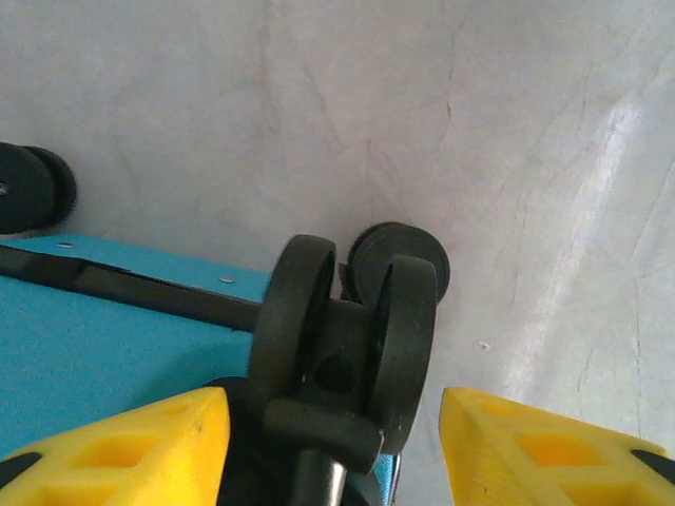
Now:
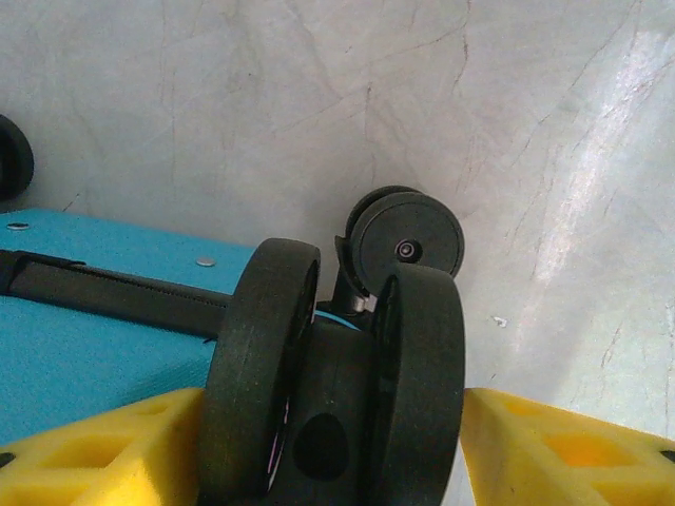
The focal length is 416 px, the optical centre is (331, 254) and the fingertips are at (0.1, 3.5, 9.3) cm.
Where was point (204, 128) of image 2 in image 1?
[228, 170]
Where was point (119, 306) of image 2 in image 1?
[159, 301]
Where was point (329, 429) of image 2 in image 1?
[340, 364]
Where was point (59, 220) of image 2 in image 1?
[98, 243]
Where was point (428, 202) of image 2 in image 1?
[419, 233]
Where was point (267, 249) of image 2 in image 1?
[295, 241]
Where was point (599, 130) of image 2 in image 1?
[561, 179]
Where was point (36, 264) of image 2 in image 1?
[94, 268]
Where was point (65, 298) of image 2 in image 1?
[117, 295]
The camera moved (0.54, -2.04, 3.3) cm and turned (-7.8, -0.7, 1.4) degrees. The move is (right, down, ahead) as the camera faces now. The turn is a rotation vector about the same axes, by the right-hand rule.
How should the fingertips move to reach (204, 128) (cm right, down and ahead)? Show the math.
Same point in image 1: (228, 170)
Lens distortion: small
Corrected for the turn = (228, 170) rotated by (7.8, 0.7, -1.4) degrees = (227, 112)
Disparity in x = 227 − 204 = 23 px
Pixels from centre = 227 − 331 = -104 px
Depth = (focal length × move right − pixels from centre × move ahead) / disparity = (416 × 0.54 − (-104) × 3.3) / 23 = (224.64 − (-343.2)) / 23 = 567.84 / 23 = 24.7 cm
Right of the camera = (x − centre x) × depth / focal length = (204 − 331) × 24.7 / 416 = -7.5 cm
Down from the camera = (y − centre y) × depth / focal length = (128 − 254) × 24.7 / 416 = -7.5 cm
From the fingertips = (right, down, depth) − fingertips = (-7.5, -7.5, 24.7) − (0.1, 3.5, 9.3) = (-7.6, -11.0, 15.4) cm
Between the fingers? no
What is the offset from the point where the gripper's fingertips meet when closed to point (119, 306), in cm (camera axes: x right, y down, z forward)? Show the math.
Same point in image 1: (159, 301)
Lens distortion: small
Corrected for the turn = (159, 301) rotated by (7.8, 0.7, -1.4) degrees = (167, 248)
Disparity in y = 248 − 306 = -58 px
Pixels from centre = 248 − 254 = -6 px
Depth = (focal length × move down − pixels from centre × move ahead) / disparity = (416 × (-2.04) − (-6) × 3.3) / (-58) = (-848.64 − (-19.8)) / (-58) = -828.84 / (-58) = 14.3 cm
Right of the camera = (x − centre x) × depth / focal length = (119 − 331) × 14.3 / 416 = -7.3 cm
Down from the camera = (y − centre y) × depth / focal length = (306 − 254) × 14.3 / 416 = 1.8 cm
From the fingertips = (right, down, depth) − fingertips = (-7.3, 1.8, 14.3) − (0.1, 3.5, 9.3) = (-7.4, -1.7, 5.0) cm
Between the fingers? no
